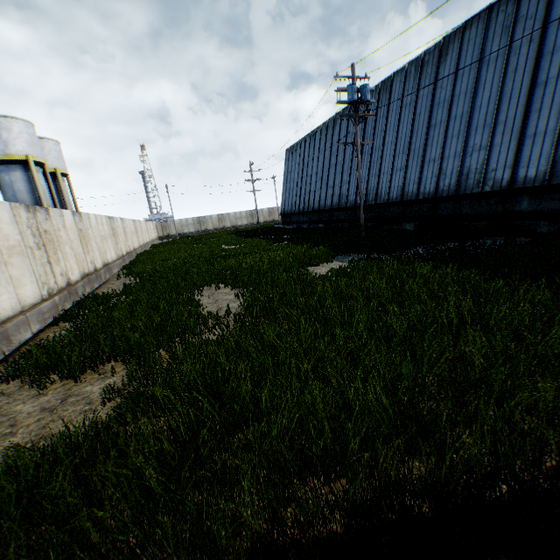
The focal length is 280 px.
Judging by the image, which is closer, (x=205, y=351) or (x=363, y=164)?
(x=205, y=351)

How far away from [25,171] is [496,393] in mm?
33068

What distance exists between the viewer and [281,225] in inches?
1735

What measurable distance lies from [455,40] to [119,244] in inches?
994

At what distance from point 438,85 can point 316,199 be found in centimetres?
1665

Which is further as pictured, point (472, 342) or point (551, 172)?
point (551, 172)

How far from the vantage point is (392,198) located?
21.2 metres

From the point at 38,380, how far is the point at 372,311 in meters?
6.47

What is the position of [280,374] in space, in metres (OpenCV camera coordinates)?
(0.01, 1.27, 3.76)

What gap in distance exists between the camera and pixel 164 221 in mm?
54594

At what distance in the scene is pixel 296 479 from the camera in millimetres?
2574

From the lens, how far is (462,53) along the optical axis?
16188 mm

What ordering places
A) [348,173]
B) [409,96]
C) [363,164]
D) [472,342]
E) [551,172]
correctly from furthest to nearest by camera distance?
1. [348,173]
2. [363,164]
3. [409,96]
4. [551,172]
5. [472,342]

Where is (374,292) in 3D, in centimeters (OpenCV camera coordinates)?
(226, 30, 668)

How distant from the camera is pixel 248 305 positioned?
23.2 ft

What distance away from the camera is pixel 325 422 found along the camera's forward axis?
2.82 meters

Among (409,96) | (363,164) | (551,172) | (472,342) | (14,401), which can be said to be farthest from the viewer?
(363,164)

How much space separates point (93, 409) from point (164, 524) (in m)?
2.84

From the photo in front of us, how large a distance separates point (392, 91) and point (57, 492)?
27256 millimetres

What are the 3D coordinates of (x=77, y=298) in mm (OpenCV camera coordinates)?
(-7941, 737, 10977)

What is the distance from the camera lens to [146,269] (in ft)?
51.6

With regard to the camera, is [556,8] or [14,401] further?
[556,8]

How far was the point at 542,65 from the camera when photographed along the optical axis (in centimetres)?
1258
